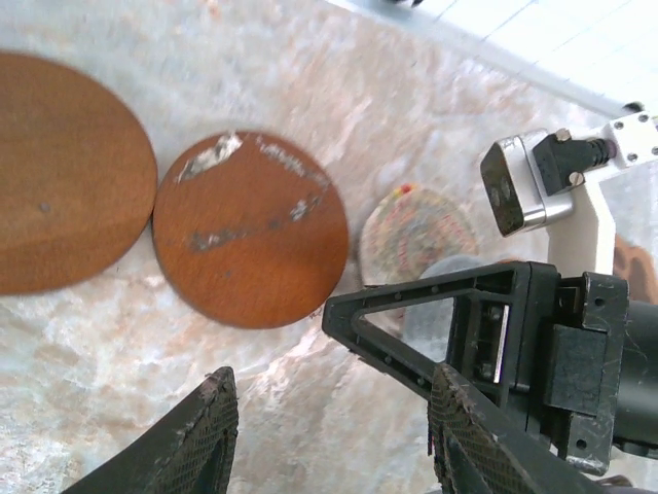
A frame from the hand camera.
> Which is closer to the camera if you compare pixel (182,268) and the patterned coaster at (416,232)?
Pixel (182,268).
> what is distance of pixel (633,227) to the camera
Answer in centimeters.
42.9 cm.
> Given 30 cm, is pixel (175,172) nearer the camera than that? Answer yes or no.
Yes.
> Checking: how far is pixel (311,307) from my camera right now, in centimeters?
22.2 cm.
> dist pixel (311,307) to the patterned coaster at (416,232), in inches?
3.8 in.
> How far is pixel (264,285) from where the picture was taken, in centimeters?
21.2 cm.
